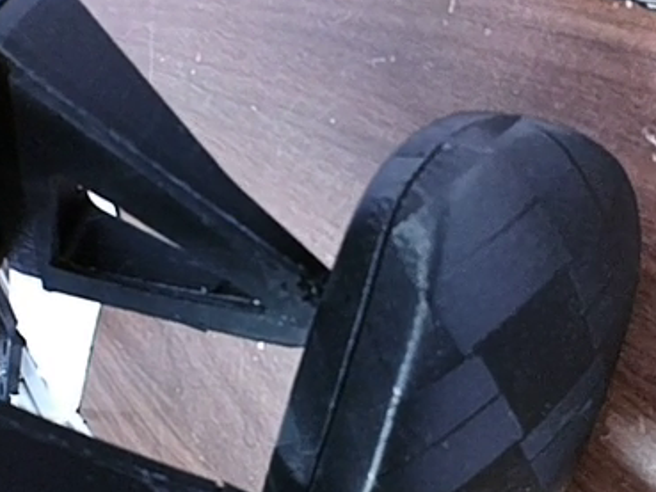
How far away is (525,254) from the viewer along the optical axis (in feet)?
0.26

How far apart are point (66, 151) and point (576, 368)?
0.09m

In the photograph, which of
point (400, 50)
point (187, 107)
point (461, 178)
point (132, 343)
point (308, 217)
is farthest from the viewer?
point (132, 343)

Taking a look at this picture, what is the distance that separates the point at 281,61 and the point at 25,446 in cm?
15.2

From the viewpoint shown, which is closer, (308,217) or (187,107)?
(308,217)

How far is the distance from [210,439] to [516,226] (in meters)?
0.16

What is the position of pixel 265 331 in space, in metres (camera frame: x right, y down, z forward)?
(-0.011, 0.016, 0.110)

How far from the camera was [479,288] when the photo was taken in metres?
0.08

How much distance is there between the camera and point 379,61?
6.25 inches

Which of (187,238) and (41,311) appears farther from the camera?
(41,311)

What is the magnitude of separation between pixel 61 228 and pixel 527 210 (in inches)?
3.21

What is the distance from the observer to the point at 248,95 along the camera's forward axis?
198mm

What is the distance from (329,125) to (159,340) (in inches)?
4.65

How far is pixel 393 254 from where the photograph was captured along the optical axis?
7.9cm

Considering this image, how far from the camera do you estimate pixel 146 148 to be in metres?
0.09

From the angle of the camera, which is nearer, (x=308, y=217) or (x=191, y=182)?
(x=191, y=182)

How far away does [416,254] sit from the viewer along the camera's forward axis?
0.08m

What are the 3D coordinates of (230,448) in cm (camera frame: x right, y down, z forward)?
(-3.4, 7.1, 20.1)

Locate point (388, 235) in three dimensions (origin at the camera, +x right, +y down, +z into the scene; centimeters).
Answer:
(0.8, -0.1, 8.0)

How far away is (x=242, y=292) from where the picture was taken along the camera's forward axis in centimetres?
11.1

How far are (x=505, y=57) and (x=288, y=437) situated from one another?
0.10m

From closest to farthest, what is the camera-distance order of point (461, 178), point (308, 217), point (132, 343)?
point (461, 178) → point (308, 217) → point (132, 343)

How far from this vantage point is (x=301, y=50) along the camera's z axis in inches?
7.11
